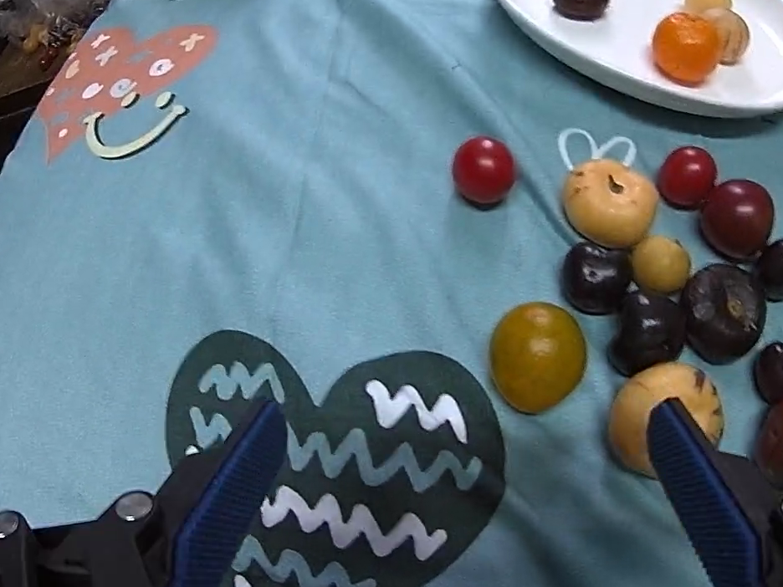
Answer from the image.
If you scatter-plot the objects' pixel coordinates on matplotlib's default y-up axes without inverting them, which of the dark fruit located at (x=723, y=299) or the red tomato located at (x=481, y=167) is plotted higher?
The dark fruit.
Treated as a south-up map, would the red tomato located at (x=481, y=167) lie to the south of the dark fruit located at (x=723, y=299)?
Yes.
If a tool sweeps the red tomato located at (x=481, y=167) leftward in the camera image, does the red tomato located at (x=481, y=167) get closer to the dark fruit located at (x=723, y=299)?
No.
Which would be the incorrect pick if the instruction was 'take the one on the left in this view', the dark fruit located at (x=723, y=299) or the red tomato located at (x=481, y=167)?
The dark fruit.
